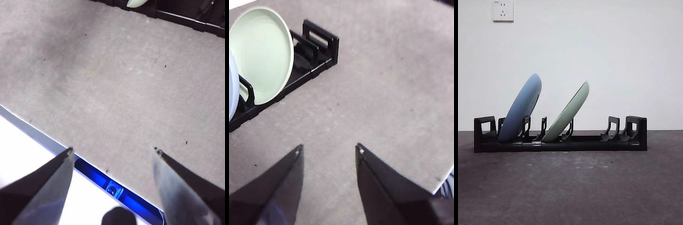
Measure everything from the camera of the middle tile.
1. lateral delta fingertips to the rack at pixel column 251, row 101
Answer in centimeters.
Maybe 16.1 cm left.
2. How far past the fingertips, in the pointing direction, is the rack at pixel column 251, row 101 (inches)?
Around 14.3 in forward.
